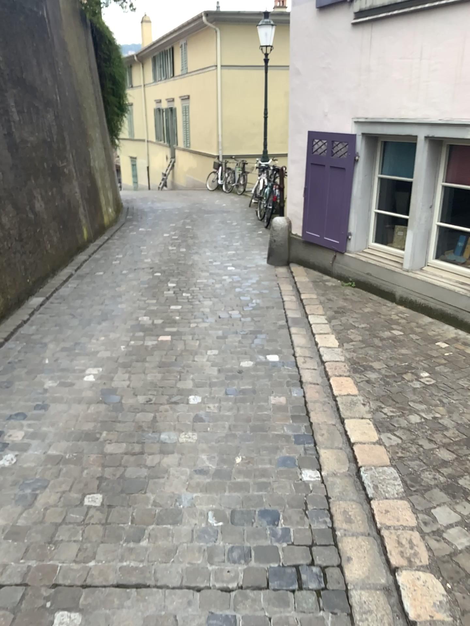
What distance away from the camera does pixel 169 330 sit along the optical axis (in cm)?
417

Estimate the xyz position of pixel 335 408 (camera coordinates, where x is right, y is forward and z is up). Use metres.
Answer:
(0.57, 2.94, -0.57)

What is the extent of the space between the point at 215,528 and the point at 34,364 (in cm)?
205

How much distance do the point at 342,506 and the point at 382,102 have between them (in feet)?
12.0

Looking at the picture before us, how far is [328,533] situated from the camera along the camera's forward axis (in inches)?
80.6

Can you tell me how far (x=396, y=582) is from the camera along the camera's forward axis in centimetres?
179

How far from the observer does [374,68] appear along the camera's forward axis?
4.63 metres

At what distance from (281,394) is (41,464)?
4.59 ft

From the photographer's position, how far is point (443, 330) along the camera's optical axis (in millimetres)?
4172

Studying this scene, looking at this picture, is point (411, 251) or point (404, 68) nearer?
point (404, 68)

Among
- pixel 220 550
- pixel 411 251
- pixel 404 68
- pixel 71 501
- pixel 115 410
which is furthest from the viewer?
pixel 411 251

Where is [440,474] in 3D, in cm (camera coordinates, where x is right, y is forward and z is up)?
(93, 236, -76)

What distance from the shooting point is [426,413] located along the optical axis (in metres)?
2.89

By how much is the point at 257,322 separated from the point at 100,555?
8.63 feet

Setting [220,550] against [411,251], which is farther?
[411,251]

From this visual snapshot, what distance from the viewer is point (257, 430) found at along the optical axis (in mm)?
2770

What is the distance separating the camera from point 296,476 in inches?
93.9

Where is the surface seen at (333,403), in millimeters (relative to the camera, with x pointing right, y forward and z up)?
(563, 2984, -554)

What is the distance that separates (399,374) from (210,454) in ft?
4.76

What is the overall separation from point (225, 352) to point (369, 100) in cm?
274

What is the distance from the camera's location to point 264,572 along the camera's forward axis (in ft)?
6.10

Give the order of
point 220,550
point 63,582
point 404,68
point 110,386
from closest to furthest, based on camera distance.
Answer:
1. point 63,582
2. point 220,550
3. point 110,386
4. point 404,68

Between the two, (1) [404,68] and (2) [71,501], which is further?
(1) [404,68]
